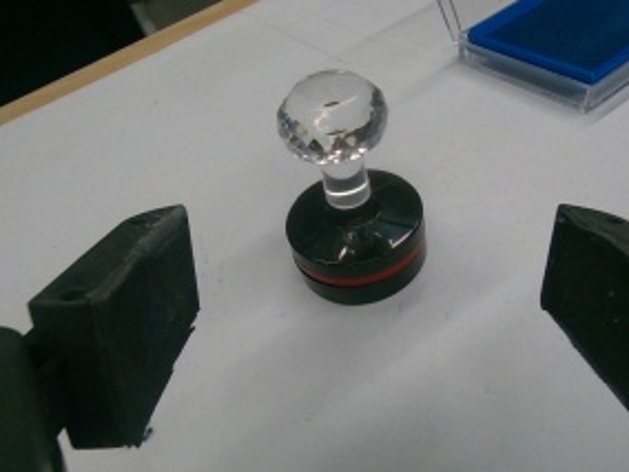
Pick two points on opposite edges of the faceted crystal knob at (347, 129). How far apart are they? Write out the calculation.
Physical span ~ 3.0 cm
Edge pixels: (306, 160), (385, 103)
Span in pixels = sqrt((385 - 306)**2 + (160 - 103)**2) = 97 px
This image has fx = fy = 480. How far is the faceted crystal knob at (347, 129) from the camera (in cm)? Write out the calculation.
Depth = focal length * physical span / span in pixels = 480 * 3.0 / 97 = 14.8 cm
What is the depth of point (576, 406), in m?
0.143
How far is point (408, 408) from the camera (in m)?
0.153
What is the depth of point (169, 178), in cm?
26.3
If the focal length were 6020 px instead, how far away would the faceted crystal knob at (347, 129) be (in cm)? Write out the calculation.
Depth = focal length * physical span / span in pixels = 6020 * 3.0 / 97 = 186.2 cm
